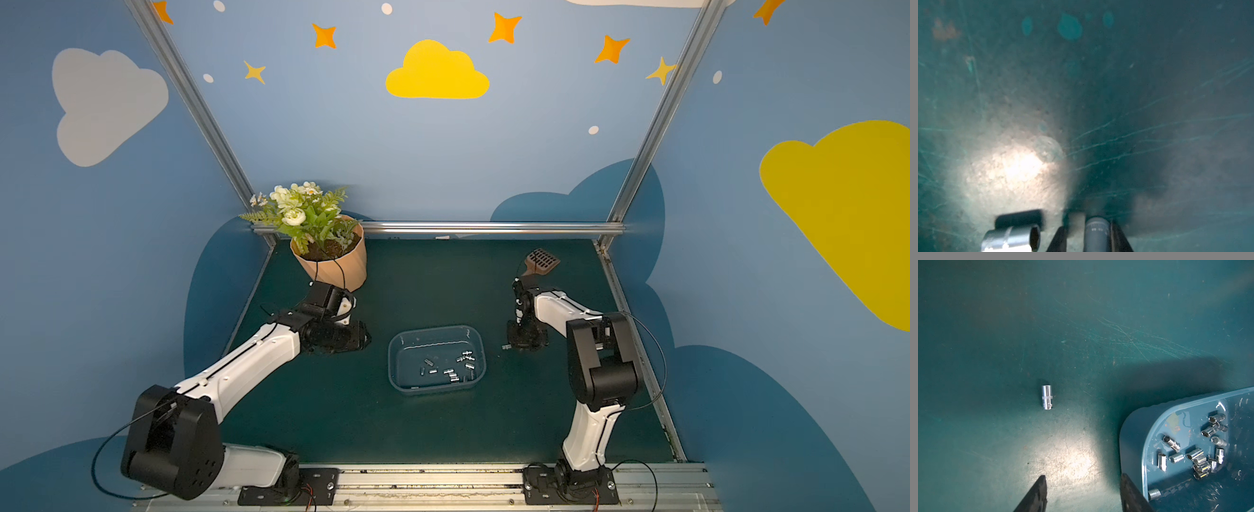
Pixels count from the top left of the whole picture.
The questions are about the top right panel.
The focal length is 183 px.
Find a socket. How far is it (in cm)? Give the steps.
Location: (1097, 245)
Endpoints: (1083, 247), (1110, 246)
Size in pixels = sqrt((1110 - 1083)**2 + (247 - 246)**2) = 27 px
Real size ~ 1.2 cm
Distance from the camera = focal length * real size / size in pixels = 183 * 1.2 / 27 = 8.1 cm
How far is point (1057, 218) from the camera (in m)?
0.093
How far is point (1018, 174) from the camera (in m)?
0.084
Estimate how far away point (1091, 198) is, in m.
0.088
